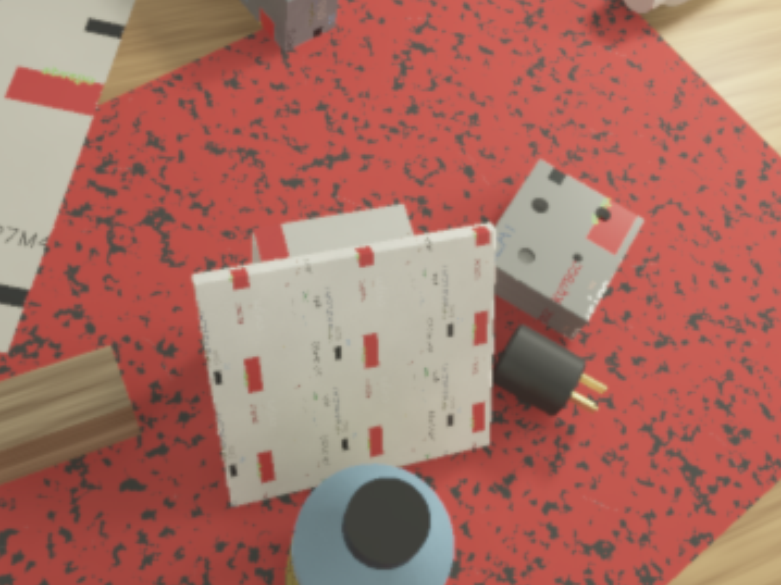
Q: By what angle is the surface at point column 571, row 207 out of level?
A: 0°
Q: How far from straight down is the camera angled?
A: 27°
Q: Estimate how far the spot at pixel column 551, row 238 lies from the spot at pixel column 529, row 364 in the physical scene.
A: 0.080 meters
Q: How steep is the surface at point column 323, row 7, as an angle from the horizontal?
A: 90°
